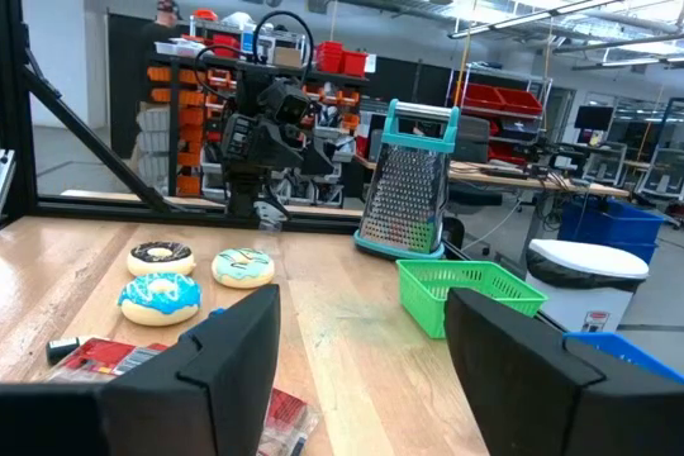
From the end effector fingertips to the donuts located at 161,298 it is 0.363 metres.
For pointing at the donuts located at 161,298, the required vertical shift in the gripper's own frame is down.
